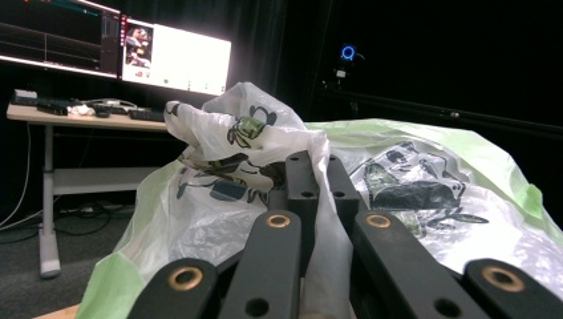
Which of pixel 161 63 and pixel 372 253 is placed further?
pixel 161 63

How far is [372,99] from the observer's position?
4.158 ft

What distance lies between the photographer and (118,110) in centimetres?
143.8

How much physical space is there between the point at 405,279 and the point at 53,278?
5.486 ft

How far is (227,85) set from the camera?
5.963ft

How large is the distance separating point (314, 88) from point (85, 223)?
1.542m

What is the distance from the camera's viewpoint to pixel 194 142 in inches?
6.49

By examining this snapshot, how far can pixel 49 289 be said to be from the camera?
1.209m

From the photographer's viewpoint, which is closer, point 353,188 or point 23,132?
point 353,188

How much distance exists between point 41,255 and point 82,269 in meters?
0.196

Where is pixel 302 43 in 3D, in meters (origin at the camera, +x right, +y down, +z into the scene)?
(0.097, -0.575, 1.410)

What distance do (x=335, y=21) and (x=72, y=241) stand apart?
1779 mm

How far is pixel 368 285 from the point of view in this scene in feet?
0.230

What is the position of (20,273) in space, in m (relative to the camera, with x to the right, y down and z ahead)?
(-1.148, 0.494, 1.258)

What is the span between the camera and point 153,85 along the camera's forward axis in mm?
1654

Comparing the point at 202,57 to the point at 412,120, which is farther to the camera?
the point at 202,57

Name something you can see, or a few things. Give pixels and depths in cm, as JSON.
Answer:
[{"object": "bag", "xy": [219, 193], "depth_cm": 14.5}]

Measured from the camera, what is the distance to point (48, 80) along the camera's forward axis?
4.740ft
